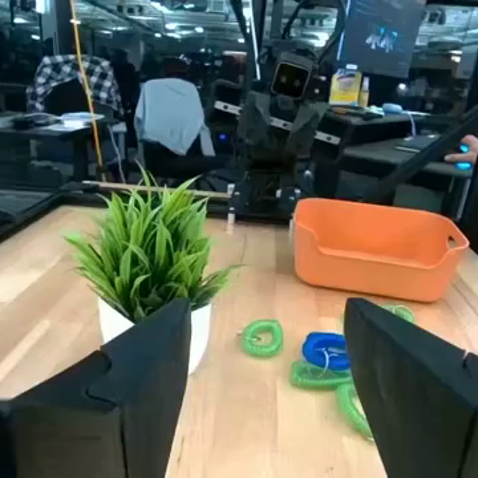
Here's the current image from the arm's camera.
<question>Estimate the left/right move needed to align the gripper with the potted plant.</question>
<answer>Left: 72 millimeters</answer>
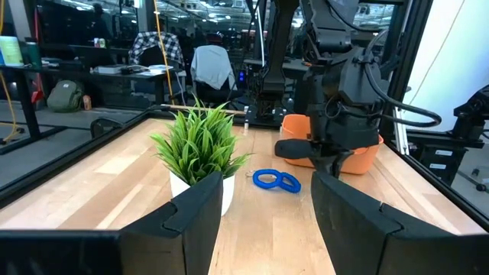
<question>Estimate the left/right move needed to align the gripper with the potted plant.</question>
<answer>Left: 70 millimeters</answer>
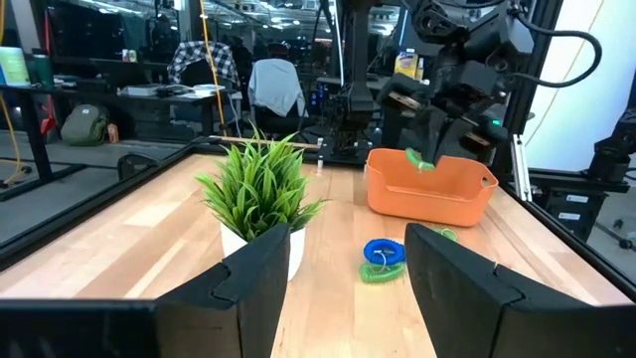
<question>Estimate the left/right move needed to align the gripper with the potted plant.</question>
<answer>Left: 70 millimeters</answer>
